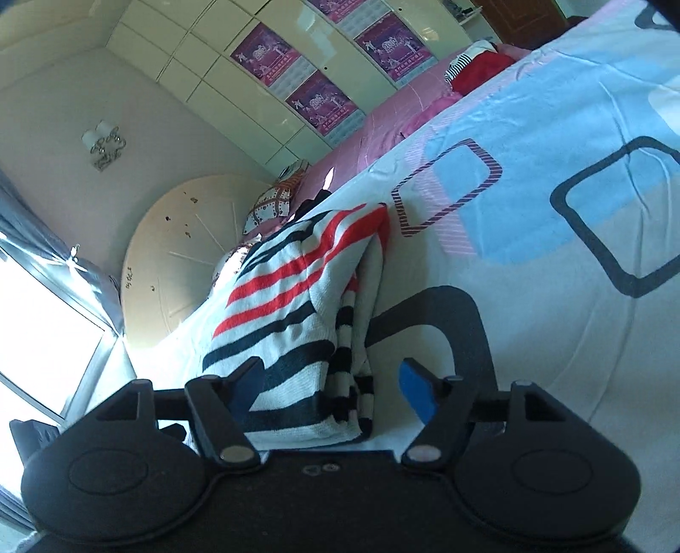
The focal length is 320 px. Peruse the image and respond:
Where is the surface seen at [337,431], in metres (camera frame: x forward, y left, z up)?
(0.175, -0.003, -0.082)

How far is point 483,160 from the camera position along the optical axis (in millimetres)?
242

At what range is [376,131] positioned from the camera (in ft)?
4.536

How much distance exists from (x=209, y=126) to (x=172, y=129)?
1.325ft

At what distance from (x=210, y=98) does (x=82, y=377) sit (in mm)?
2312

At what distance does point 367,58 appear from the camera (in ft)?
6.233

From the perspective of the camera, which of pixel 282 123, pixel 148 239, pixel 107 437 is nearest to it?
pixel 107 437

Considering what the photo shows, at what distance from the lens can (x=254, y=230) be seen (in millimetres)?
1939

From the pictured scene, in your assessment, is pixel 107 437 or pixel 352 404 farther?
pixel 352 404

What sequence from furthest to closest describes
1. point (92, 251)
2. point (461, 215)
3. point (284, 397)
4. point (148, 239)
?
point (148, 239)
point (92, 251)
point (461, 215)
point (284, 397)

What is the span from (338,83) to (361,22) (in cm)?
54.5

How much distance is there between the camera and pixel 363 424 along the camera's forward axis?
0.610 feet

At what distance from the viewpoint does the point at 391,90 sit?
206.5 centimetres

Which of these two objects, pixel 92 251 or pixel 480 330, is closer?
pixel 480 330

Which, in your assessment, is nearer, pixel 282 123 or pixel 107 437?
pixel 107 437

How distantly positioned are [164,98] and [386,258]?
9.276ft

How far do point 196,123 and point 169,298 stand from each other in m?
1.670

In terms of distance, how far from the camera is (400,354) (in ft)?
0.671

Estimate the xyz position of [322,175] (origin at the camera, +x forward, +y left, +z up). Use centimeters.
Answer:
(181.7, 6.1, 68.9)

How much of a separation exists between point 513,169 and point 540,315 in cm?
13.2

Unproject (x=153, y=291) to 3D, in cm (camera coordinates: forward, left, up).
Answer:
(145.4, 92.1, -0.1)

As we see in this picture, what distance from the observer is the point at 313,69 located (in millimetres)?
2000

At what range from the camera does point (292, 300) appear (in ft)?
0.852
